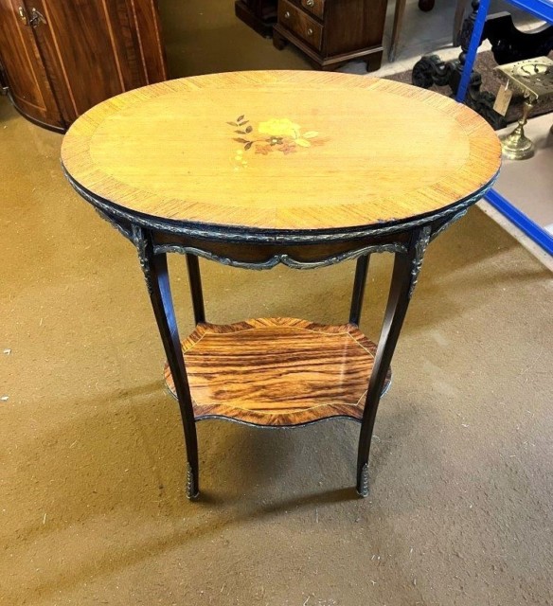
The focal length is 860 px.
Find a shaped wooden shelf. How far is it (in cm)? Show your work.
Position in the image: (276, 371)
Edge pixels: (165, 371), (390, 373)
Size in pixels = sqrt((390 - 165)^2 + (373 - 371)^2) = 225 px
True size ≈ 48.1 cm
Depth = focal length * true size / size in pixels = 860 * 48.1 / 225 = 183.8 cm
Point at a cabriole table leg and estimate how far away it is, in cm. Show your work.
Position in the image: (170, 344)
Edge pixels: (144, 230), (197, 495)
Size in pixels = sqrt((197 - 144)^2 + (495 - 230)^2) = 270 px
True size ≈ 48.3 cm
Depth = focal length * true size / size in pixels = 860 * 48.3 / 270 = 153.8 cm
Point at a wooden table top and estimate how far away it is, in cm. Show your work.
Position in the image: (281, 151)
Edge pixels: (62, 151), (497, 151)
Size in pixels = 497 - 62 = 435 px
True size ≈ 75.2 cm
Depth = focal length * true size / size in pixels = 860 * 75.2 / 435 = 148.7 cm
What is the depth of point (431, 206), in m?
1.370
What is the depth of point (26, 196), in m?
2.665
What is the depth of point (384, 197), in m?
1.387
